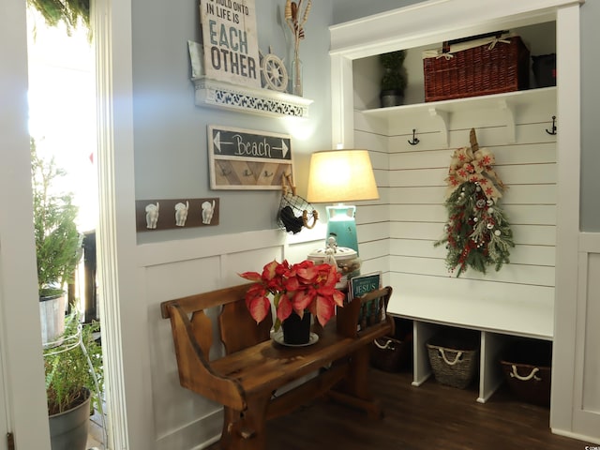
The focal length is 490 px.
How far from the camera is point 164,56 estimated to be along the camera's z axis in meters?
2.07

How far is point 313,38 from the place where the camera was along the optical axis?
2885 mm

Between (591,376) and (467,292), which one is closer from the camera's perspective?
(591,376)

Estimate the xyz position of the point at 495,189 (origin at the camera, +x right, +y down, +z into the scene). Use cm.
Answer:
(120, -22, 304)

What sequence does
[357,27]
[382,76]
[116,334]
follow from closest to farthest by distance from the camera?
[116,334], [357,27], [382,76]

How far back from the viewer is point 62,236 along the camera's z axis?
212 centimetres

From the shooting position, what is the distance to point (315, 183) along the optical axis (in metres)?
2.63

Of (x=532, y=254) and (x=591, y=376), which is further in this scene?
(x=532, y=254)

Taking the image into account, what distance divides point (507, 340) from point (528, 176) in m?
1.01

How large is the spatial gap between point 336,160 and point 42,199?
4.59ft

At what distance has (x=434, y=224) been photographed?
135 inches

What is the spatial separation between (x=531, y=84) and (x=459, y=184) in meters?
0.71

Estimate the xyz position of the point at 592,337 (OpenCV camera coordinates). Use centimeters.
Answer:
(133, 51, 224)

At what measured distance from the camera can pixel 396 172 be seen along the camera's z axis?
361 cm

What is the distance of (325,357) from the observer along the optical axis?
81.2 inches

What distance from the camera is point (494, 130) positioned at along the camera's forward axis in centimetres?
315

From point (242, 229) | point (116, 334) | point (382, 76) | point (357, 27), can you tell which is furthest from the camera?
point (382, 76)

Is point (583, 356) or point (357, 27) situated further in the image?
point (357, 27)

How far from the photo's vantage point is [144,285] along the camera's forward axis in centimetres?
200

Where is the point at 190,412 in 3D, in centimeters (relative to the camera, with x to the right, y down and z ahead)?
(-49, 85, 223)

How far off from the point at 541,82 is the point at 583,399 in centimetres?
171

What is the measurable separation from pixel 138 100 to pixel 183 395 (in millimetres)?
1276

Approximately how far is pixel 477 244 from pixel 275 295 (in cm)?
161
